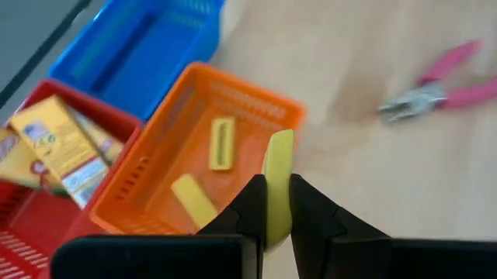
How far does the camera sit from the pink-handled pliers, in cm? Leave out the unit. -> 25.3
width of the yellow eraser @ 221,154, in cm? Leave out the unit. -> 2.3
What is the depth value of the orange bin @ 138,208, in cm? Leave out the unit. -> 22.8
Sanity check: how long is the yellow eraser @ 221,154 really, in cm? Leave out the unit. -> 5.3
